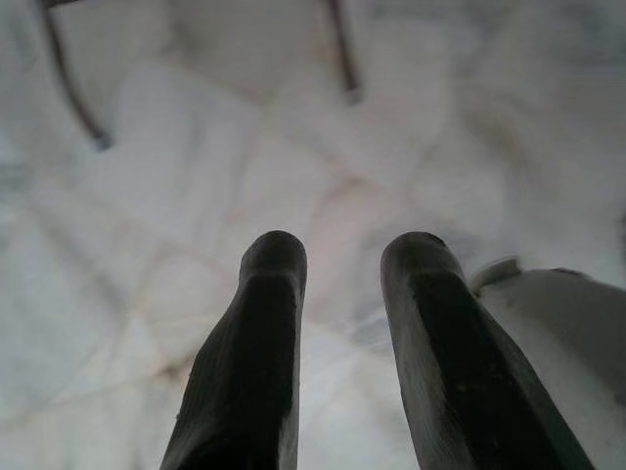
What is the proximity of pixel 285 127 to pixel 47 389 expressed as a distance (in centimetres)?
69.8

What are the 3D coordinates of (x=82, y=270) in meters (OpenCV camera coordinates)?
(-0.448, 0.069, 0.768)

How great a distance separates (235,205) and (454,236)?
37.1cm

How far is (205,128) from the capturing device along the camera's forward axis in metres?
0.734

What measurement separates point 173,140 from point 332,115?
11.79 inches

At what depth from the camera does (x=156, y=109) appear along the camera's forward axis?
0.756 meters

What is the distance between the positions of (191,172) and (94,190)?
198 mm

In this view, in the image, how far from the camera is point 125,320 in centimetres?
75.7

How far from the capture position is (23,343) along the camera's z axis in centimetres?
80.1

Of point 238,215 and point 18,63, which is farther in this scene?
point 18,63

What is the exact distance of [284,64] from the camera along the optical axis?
28.02 inches

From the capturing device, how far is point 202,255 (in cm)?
71.9

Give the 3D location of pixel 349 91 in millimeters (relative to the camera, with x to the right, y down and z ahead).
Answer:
(58, -240, 669)

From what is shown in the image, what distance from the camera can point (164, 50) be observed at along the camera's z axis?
2.480 ft

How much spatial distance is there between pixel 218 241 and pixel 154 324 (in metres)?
0.205

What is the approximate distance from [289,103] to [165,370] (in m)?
0.540

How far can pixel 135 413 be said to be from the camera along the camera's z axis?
76.4cm

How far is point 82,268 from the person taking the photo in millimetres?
767

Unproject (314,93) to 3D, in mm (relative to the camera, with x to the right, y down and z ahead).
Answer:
(-1, -244, 691)
